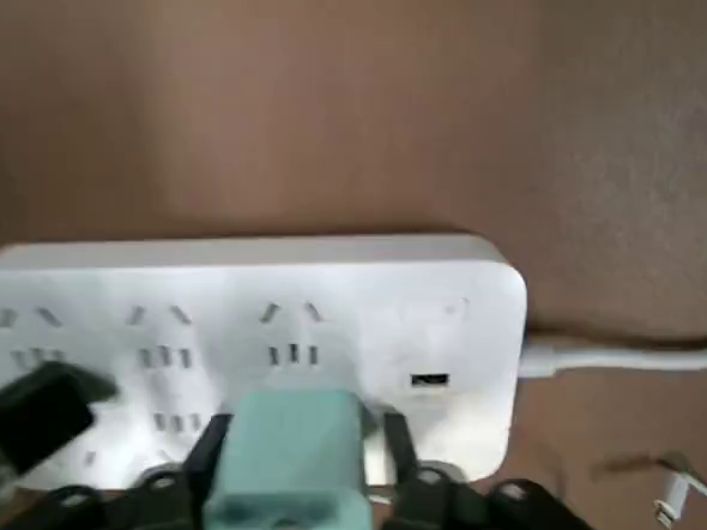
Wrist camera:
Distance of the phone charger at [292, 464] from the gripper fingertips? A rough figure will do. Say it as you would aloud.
Four centimetres
